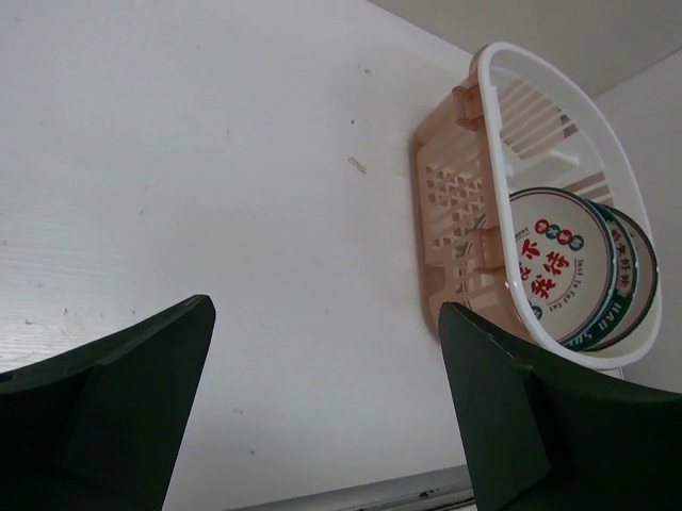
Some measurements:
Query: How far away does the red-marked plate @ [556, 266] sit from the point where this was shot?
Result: around 48.5 cm
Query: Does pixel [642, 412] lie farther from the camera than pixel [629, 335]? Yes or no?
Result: no
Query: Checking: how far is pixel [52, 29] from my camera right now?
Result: around 39.8 cm
